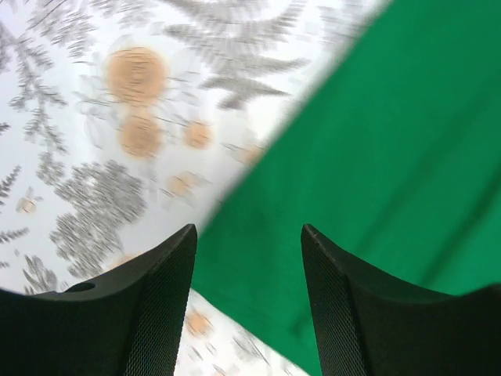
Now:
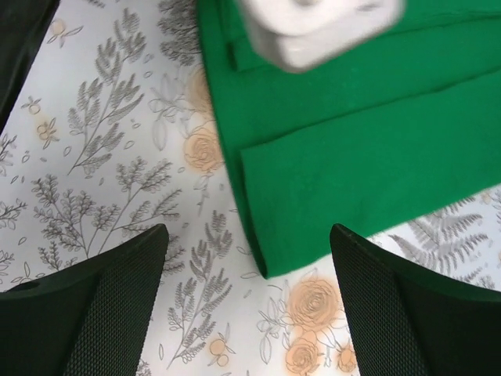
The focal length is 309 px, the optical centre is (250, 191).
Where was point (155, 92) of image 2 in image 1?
hidden
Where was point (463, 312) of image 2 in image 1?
on the gripper
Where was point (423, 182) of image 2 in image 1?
hidden
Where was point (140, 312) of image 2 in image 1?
on the gripper
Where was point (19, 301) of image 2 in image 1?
on the gripper
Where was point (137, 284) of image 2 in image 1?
on the gripper
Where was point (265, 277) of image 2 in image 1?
out of view
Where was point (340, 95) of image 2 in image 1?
[249, 233]
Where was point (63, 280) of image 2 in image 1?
on the gripper
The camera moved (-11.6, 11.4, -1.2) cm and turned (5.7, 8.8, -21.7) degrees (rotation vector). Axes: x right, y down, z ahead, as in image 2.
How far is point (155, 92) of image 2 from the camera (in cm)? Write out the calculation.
In image 1: hidden, so can't triangulate
Depth ≈ 20.1 cm
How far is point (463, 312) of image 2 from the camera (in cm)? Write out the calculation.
In image 1: it moves with the camera, so can't triangulate
Depth ≈ 5.6 cm
